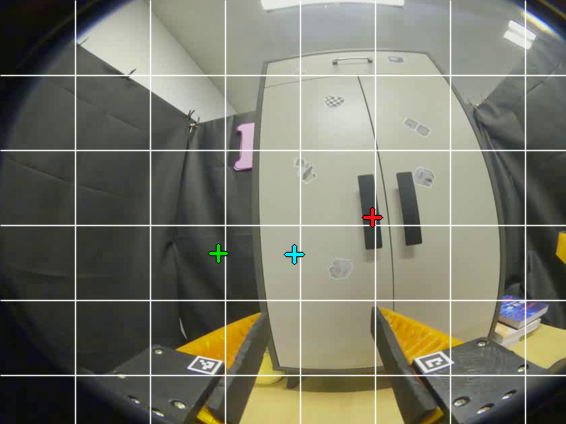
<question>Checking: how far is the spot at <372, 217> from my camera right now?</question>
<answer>34.5 cm</answer>
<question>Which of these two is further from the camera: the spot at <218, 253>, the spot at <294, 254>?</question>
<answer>the spot at <218, 253></answer>
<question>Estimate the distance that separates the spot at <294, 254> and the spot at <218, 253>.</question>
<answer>72.0 cm</answer>
